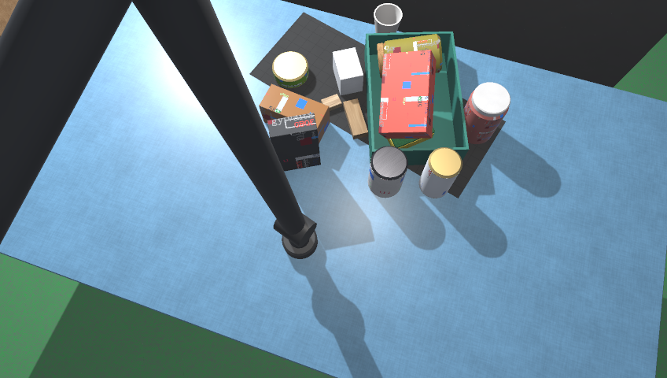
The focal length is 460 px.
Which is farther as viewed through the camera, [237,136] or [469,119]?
[469,119]

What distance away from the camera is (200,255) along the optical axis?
947 millimetres

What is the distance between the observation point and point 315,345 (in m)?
0.881

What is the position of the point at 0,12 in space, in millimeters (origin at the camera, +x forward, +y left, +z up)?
(1890, 1381, 732)

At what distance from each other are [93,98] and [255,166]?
0.791 m

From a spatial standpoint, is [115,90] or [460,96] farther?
[115,90]

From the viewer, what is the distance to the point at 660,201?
0.974 metres

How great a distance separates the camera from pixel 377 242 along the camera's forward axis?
0.952 m

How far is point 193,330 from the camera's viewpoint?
1583mm

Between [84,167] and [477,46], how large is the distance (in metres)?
1.235

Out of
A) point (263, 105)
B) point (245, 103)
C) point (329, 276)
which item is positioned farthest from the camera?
point (263, 105)

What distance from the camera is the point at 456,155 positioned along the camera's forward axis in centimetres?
88.5

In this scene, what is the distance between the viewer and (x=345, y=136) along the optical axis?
1.041 m

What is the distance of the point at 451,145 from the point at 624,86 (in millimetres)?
1336

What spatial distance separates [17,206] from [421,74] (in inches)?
30.93

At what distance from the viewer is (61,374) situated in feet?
5.046

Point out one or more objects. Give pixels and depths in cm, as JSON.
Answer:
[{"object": "can", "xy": [387, 171], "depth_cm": 88.9}, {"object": "cup", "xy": [387, 17], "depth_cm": 111.2}, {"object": "box", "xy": [348, 71], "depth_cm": 102.6}, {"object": "block", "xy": [355, 119], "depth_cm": 103.3}]

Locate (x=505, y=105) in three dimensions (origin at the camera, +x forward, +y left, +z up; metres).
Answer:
(0.909, -0.343, 0.165)
